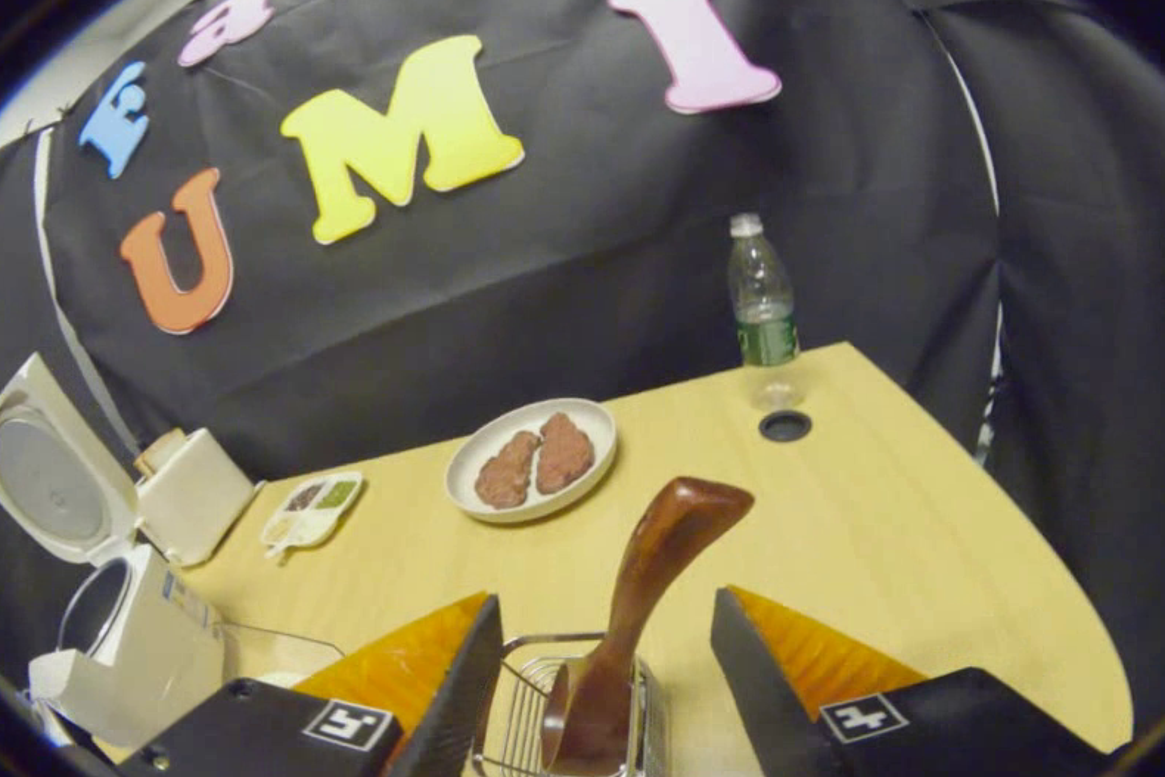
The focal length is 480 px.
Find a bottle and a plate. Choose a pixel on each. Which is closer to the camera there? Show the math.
Bottle: at (754, 270), depth ≈ 40.9 cm
Plate: at (584, 410), depth ≈ 55.4 cm
Compare the depths: 40.9 < 55.4
Closer to the camera: bottle
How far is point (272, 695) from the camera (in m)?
0.064
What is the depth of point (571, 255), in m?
0.616
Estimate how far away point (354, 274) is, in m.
0.628
